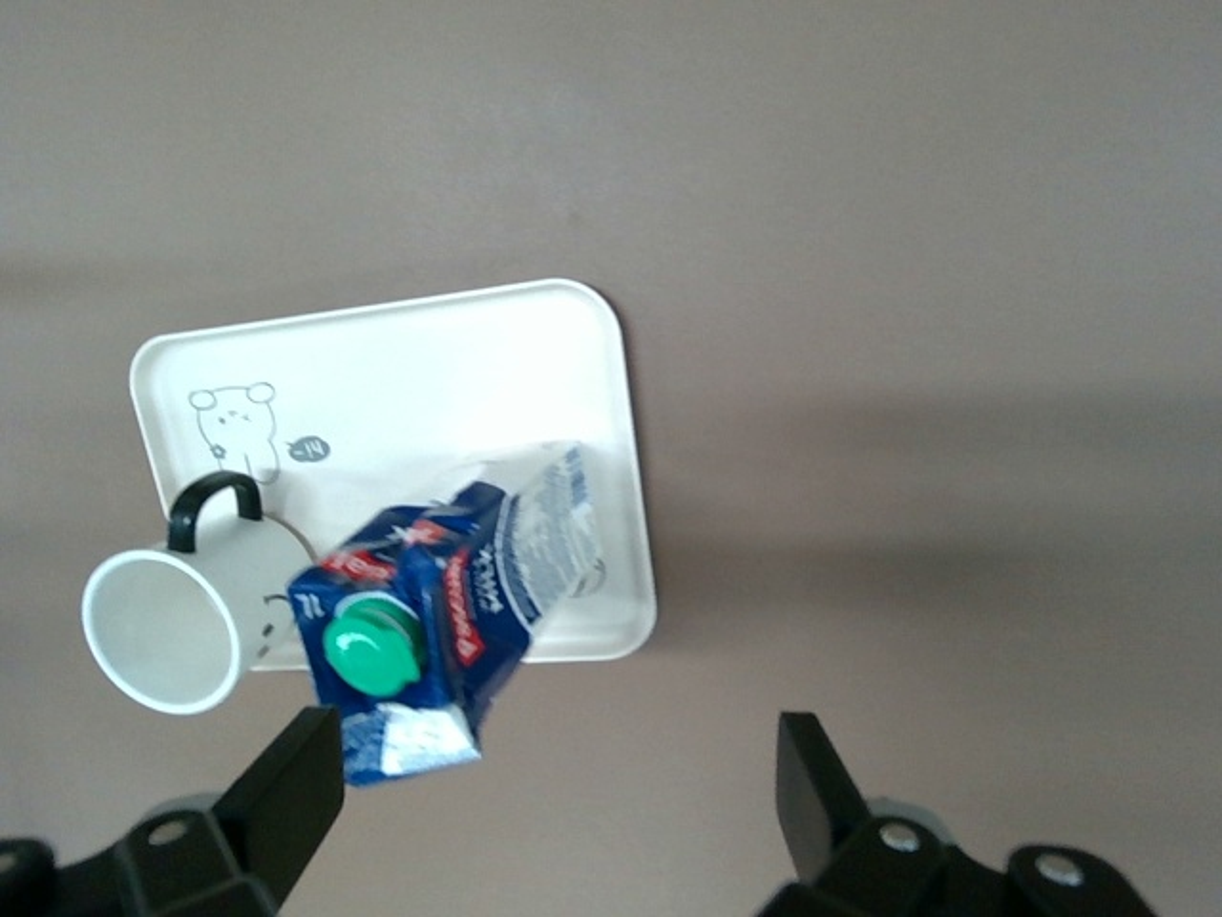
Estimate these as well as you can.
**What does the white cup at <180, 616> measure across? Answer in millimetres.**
About 82 millimetres, judging by the image.

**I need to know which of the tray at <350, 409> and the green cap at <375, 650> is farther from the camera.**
The tray is the farther one.

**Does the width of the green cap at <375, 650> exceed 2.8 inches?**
No

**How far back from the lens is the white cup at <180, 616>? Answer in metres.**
Around 0.451 metres.

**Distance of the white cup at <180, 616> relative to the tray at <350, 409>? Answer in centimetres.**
Around 16.8 centimetres.

